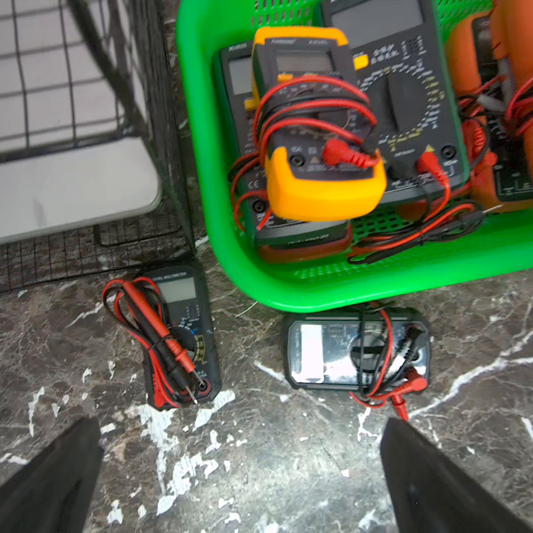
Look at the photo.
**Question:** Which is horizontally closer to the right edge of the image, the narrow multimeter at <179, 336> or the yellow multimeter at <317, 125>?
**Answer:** the yellow multimeter

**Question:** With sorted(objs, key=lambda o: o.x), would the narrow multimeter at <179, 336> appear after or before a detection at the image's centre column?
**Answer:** before

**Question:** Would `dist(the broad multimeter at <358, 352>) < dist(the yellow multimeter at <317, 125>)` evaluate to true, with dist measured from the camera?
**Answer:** no

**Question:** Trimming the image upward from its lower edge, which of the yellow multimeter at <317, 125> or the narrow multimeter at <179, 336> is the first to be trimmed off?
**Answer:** the narrow multimeter

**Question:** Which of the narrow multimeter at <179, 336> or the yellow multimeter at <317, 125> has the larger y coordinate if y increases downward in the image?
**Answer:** the narrow multimeter

